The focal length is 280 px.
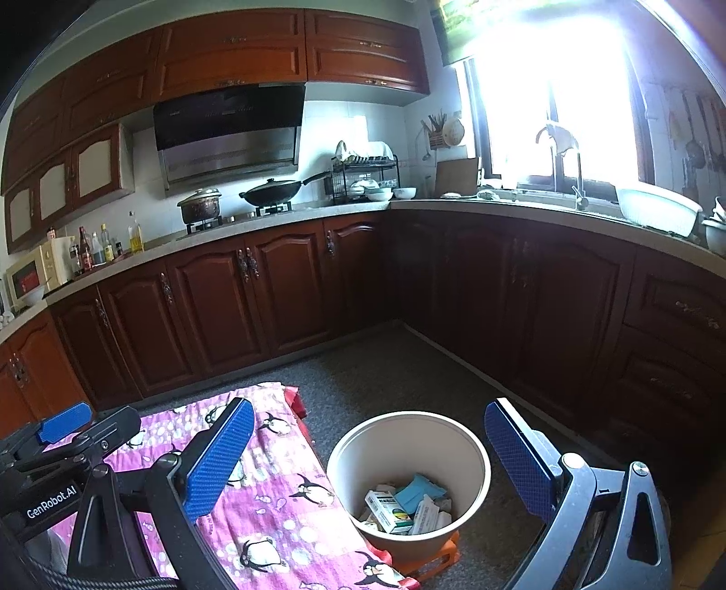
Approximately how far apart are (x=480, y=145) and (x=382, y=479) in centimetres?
186.3

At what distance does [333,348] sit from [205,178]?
1335 mm

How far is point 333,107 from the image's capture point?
1.56 metres

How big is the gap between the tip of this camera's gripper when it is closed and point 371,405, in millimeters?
1109

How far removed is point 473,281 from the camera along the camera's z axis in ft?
3.62

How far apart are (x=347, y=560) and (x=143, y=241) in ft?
6.22

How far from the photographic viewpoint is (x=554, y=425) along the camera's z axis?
0.87 metres

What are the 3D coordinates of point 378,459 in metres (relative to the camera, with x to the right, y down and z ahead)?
(0.026, 0.287, 0.544)

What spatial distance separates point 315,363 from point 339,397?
324 mm

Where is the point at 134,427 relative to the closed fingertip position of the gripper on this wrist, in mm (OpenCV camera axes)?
(-144, 28, -9)

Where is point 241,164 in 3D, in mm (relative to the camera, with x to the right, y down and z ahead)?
(-775, -986, 1415)

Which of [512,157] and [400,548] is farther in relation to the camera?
[512,157]

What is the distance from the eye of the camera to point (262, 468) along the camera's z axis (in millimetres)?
326

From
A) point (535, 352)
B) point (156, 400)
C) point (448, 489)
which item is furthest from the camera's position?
point (156, 400)

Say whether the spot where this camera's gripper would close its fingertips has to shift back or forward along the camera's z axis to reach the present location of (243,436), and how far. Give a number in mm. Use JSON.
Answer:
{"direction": "back", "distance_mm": 28}

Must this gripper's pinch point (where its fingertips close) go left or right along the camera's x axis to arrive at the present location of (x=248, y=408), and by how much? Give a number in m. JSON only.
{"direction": "left", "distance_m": 0.051}

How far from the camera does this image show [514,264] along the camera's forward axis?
2.921 ft

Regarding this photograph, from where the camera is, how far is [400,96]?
4.986ft

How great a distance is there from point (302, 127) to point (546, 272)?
1.71m

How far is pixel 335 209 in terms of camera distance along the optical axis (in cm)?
131.6

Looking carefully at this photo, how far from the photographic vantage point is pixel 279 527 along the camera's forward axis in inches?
9.33

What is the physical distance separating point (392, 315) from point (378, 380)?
20.42 inches

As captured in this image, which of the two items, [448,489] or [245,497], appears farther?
[448,489]

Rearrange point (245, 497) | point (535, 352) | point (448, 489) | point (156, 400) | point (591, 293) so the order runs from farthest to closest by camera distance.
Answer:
point (156, 400) → point (535, 352) → point (591, 293) → point (448, 489) → point (245, 497)

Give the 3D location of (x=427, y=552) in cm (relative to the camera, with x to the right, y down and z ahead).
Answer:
(10.2, 38.3, 34.5)

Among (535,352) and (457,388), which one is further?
(457,388)

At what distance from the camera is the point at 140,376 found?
1.09 metres
